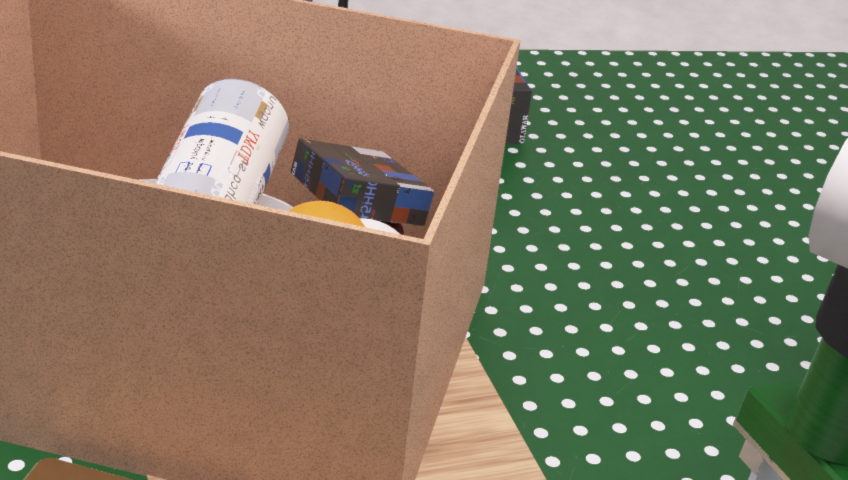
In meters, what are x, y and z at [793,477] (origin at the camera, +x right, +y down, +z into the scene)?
(0.188, 0.121, 0.627)

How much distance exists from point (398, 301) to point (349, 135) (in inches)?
12.67

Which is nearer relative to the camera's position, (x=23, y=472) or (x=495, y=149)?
(x=23, y=472)

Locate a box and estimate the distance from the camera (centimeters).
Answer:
[362,182], 85.3 centimeters

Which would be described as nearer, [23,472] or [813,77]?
[23,472]

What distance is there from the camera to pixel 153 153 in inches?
40.67

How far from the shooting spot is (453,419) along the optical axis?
877 millimetres

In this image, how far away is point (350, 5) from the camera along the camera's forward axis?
3.622 metres

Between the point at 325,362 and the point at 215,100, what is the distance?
21.2 cm

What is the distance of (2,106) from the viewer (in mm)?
980

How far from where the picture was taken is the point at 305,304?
70.1 centimetres

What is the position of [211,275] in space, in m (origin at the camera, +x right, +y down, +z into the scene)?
(-0.122, 0.020, 0.706)

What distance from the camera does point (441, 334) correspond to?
800 millimetres

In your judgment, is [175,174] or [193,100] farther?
[193,100]

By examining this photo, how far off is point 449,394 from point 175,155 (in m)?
0.267

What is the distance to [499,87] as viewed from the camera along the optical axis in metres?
0.838

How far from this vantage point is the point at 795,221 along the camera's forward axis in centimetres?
116.9

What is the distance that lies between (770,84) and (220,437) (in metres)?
0.905
